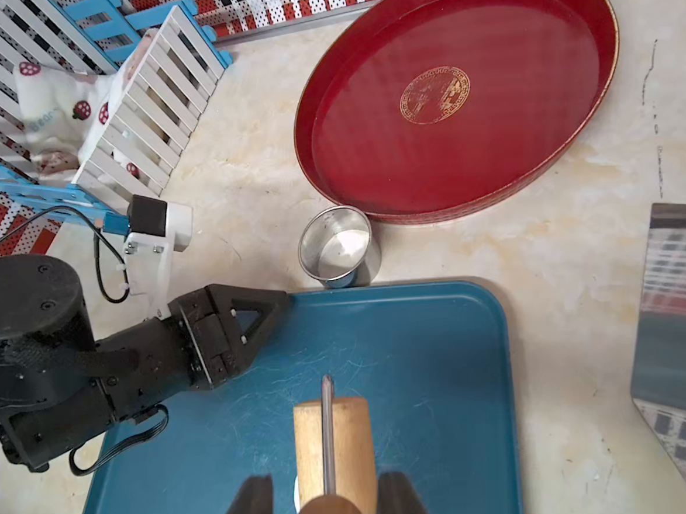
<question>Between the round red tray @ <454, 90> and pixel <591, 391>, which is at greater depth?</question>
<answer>the round red tray @ <454, 90></answer>
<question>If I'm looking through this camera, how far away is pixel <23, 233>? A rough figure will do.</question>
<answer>63 centimetres</answer>
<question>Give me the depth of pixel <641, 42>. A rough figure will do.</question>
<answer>36 centimetres</answer>
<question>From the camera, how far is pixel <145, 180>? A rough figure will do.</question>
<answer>53 centimetres</answer>
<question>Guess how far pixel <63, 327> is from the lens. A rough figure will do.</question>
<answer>19 centimetres</answer>
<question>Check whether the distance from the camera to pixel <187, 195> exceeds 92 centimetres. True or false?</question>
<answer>false</answer>
